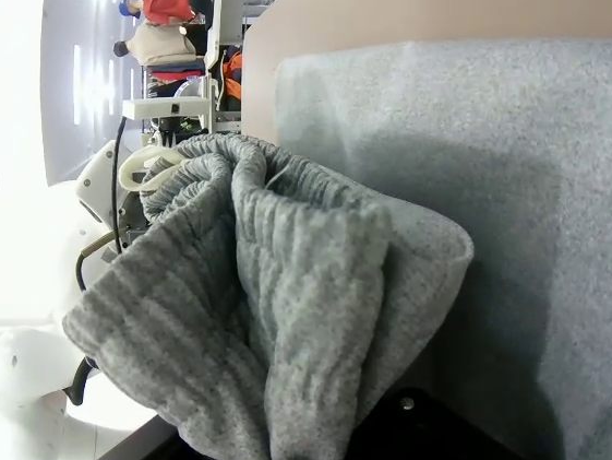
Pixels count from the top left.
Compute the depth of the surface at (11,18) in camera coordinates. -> 2.66 m
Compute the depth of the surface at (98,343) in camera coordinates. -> 0.09 m
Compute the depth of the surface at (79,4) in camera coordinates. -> 3.45 m
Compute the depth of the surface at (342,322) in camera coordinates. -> 0.08 m
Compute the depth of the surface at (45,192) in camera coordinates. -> 3.39 m
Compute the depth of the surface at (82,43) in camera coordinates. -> 3.75 m
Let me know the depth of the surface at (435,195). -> 0.14 m
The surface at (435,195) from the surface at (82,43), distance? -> 4.98 m
